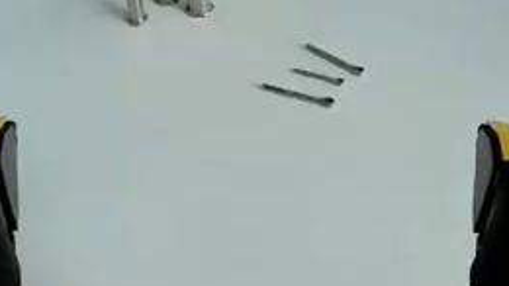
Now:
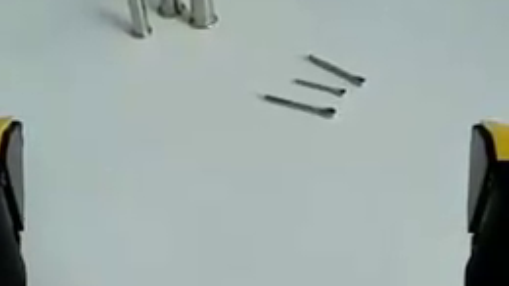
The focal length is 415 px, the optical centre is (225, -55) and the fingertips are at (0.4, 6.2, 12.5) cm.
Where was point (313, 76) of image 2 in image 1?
[311, 65]
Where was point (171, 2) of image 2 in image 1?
out of view
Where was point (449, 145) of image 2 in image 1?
[449, 138]
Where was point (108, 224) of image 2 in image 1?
[104, 216]
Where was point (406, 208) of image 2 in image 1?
[406, 201]
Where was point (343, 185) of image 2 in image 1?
[342, 176]
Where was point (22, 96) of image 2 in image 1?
[19, 87]
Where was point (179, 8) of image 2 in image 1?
out of view
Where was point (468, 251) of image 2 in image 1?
[473, 251]
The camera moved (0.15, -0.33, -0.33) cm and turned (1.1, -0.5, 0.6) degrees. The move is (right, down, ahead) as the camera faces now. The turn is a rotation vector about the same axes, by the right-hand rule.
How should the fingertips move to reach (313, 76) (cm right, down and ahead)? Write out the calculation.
In image 1: (311, 65)
Lens distortion: small
Corrected for the turn = (311, 65) rotated by (-1.1, 0.5, -0.6) degrees = (317, 73)
Shift in x = 317 − 313 = 4 px, too small to triangulate
Depth by eye ≈ 30.2 cm
Right of the camera ≈ 6.8 cm
Down from the camera ≈ 10.1 cm
Offset = (right, down, depth) − fingertips = (6.8, 10.1, 30.2) − (0.4, 6.2, 12.5) = (6.4, 3.9, 17.7) cm
If I closed now, would that point be between the fingertips? no
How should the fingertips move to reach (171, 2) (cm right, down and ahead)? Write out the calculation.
In image 1: out of view, so can't triangulate
Depth by eye ≈ 38.0 cm
Right of the camera ≈ -5.0 cm
Down from the camera ≈ 5.4 cm
Offset = (right, down, depth) − fingertips = (-5.0, 5.4, 38.0) − (0.4, 6.2, 12.5) = (-5.4, -0.8, 25.5) cm
If I closed now, would that point be between the fingertips? no
